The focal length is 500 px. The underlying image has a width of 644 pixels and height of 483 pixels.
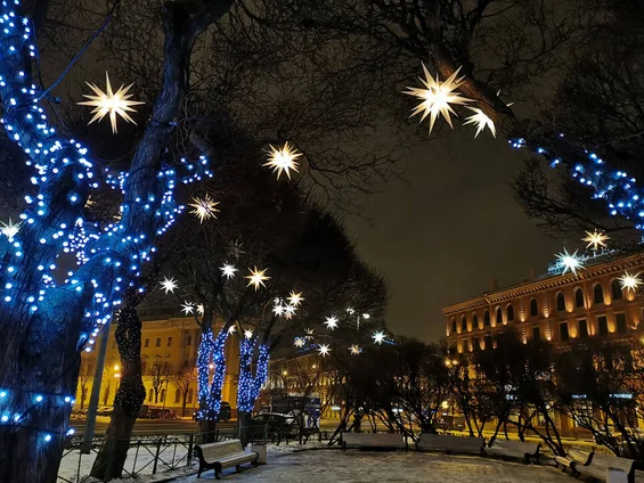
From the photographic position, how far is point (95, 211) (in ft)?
40.8

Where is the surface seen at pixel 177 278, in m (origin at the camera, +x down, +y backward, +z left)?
(1.45, -19.44, 5.69)

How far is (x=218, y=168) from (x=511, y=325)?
51.9 metres

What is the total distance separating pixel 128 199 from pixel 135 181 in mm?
232

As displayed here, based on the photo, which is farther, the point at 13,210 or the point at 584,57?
the point at 13,210

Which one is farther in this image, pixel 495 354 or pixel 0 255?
pixel 495 354

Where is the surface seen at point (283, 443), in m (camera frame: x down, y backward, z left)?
(9.14, -22.41, 1.75)

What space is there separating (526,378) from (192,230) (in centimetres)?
1444

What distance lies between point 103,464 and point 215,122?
7.43m

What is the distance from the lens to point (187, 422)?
3774cm

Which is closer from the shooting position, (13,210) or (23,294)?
(23,294)

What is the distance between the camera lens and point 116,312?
11.3 metres

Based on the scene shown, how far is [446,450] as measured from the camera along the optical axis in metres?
19.6

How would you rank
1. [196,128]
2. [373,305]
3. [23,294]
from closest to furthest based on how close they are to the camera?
[23,294] < [196,128] < [373,305]

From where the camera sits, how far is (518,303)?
56.3m

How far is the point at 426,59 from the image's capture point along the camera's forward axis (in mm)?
8468

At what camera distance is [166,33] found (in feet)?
21.1

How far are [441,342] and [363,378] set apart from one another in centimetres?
2886

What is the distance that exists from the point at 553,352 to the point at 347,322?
10.4 m

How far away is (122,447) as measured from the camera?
10.4 metres

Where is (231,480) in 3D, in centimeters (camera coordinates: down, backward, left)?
(569, -1181, 215)

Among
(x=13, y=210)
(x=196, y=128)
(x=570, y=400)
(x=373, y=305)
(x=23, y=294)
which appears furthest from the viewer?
(x=373, y=305)

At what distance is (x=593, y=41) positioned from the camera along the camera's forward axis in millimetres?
9228
